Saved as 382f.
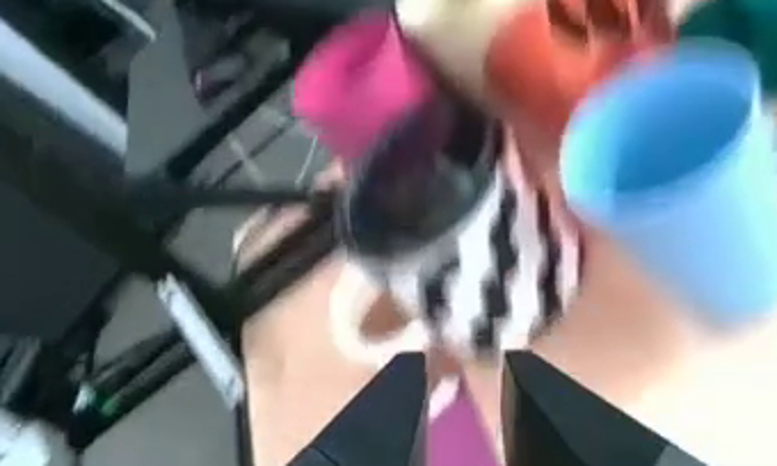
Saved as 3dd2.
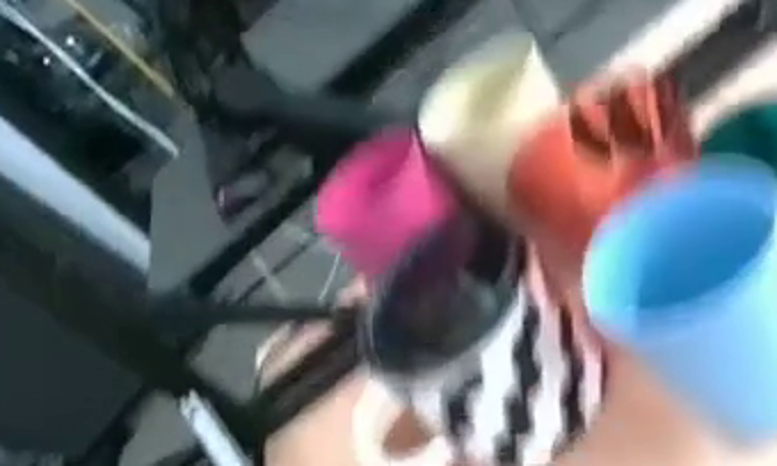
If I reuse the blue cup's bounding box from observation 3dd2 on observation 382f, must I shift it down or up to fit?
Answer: up
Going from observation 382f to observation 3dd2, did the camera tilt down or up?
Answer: up
